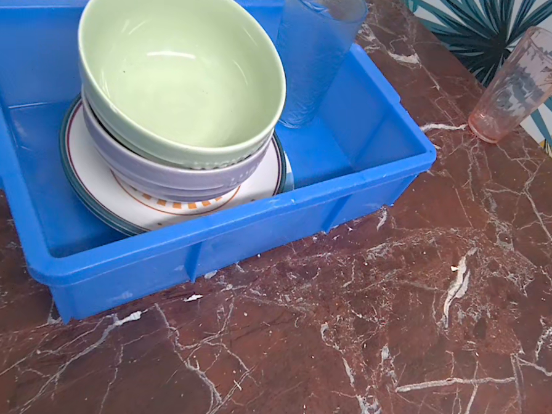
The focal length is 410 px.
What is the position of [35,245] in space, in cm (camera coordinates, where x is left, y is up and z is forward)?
(14.0, -2.2, 24.6)

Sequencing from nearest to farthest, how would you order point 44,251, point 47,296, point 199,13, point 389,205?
point 44,251
point 47,296
point 199,13
point 389,205

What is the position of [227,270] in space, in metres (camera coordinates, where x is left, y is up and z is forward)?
(0.045, -0.057, 0.385)

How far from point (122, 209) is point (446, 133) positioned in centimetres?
48.7

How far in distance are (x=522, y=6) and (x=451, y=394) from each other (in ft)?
2.113

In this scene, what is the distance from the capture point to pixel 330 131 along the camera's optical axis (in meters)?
0.530

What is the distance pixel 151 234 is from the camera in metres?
0.273

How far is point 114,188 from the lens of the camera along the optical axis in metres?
0.349

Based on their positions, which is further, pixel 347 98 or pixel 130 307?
pixel 347 98

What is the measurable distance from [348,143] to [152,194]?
0.260 metres

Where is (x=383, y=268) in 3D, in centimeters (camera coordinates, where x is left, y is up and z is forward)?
(-11.7, -6.3, 44.1)

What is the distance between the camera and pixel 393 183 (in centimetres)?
42.0

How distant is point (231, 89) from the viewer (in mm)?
387

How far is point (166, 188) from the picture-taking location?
327 millimetres

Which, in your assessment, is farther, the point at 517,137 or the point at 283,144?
the point at 517,137

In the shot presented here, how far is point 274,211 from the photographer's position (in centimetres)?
31.6

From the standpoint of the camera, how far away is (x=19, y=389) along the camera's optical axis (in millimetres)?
286

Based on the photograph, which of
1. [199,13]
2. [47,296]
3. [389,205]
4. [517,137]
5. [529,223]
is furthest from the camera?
[517,137]

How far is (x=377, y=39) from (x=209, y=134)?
0.463 m

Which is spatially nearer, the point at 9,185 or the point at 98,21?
the point at 9,185

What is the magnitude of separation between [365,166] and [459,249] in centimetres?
15.0

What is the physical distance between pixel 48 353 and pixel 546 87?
2.154 ft

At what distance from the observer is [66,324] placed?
31.9 centimetres
